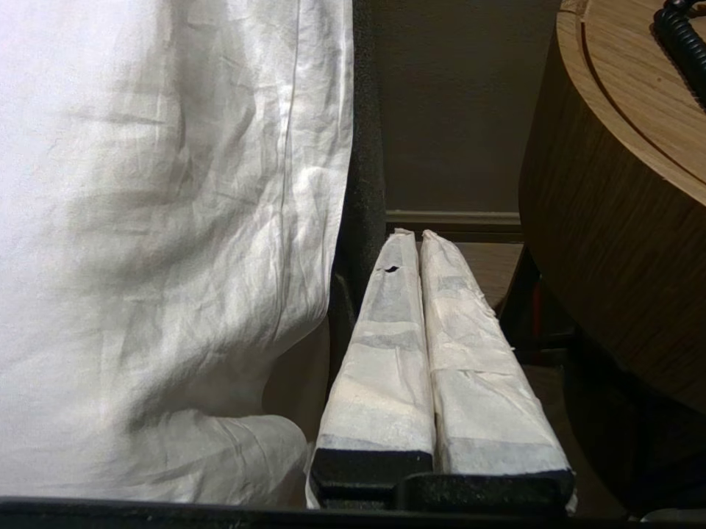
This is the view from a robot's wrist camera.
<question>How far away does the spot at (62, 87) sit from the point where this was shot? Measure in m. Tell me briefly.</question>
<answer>The depth at the spot at (62, 87) is 0.19 m.</answer>
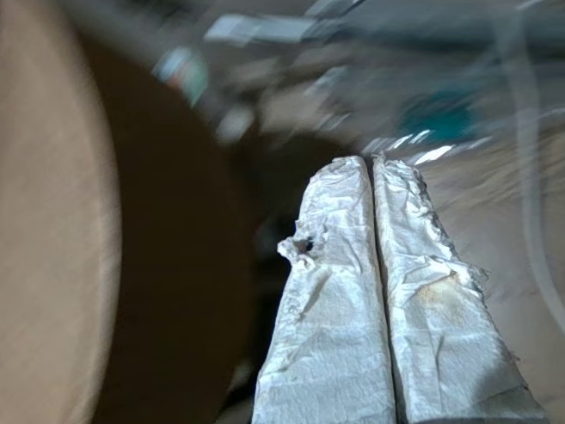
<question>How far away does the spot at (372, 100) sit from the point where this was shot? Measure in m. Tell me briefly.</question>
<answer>The depth at the spot at (372, 100) is 0.72 m.</answer>
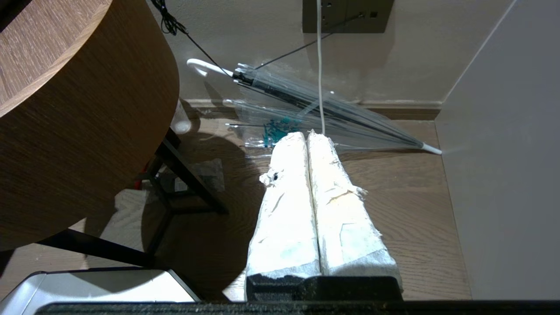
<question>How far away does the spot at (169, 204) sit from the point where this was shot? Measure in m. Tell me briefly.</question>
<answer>The depth at the spot at (169, 204) is 0.77 m.</answer>
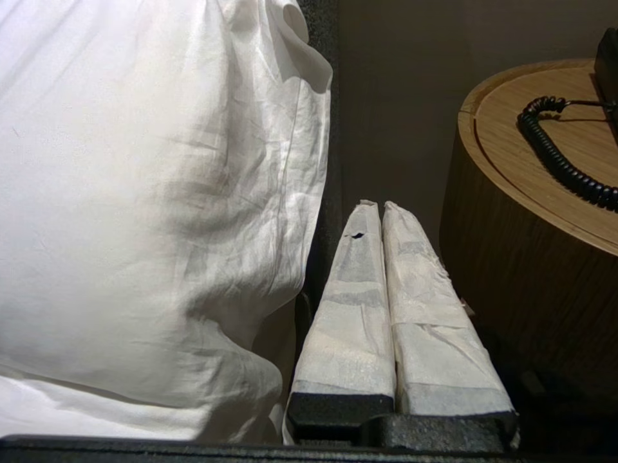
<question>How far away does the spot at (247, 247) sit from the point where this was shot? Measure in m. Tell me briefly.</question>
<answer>The depth at the spot at (247, 247) is 0.31 m.</answer>
